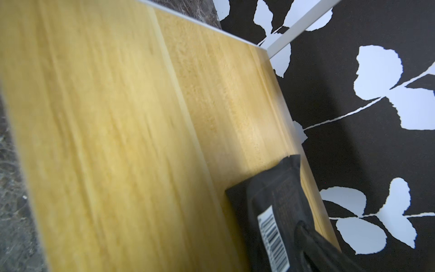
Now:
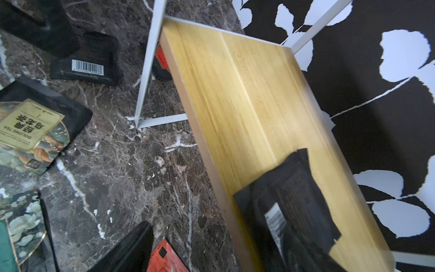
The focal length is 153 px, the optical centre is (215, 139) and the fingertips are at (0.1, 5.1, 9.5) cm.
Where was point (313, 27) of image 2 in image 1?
[291, 30]
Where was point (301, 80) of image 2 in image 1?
[275, 92]
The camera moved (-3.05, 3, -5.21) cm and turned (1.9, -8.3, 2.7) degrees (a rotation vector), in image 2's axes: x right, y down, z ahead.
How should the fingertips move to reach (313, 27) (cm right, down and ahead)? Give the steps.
In image 1: (291, 30)
Lens distortion: small
With the camera's turn undone = (291, 30) rotated by (-1.9, 8.3, -2.7) degrees = (313, 25)
Disparity in y = 25 − 27 = -2 px, too small to triangulate
Depth by eye ≈ 19.9 cm
Right of the camera ≈ 12.8 cm
Down from the camera ≈ -13.7 cm
Offset = (right, down, depth) − fingertips = (12.8, -13.7, 19.9) − (0.1, 5.1, 9.5) = (12.7, -18.8, 10.4) cm
Is that point where the fingertips would close? no
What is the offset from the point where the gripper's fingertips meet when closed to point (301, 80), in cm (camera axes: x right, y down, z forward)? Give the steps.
In image 1: (275, 92)
Lens distortion: small, but non-square pixels can throw off triangulation
Depth by eye ≈ 20.8 cm
Right of the camera ≈ 11.7 cm
Down from the camera ≈ -7.6 cm
Offset = (right, down, depth) − fingertips = (11.7, -7.6, 20.8) − (0.1, 5.1, 9.5) = (11.6, -12.7, 11.3) cm
Is that point where the fingertips would close? no
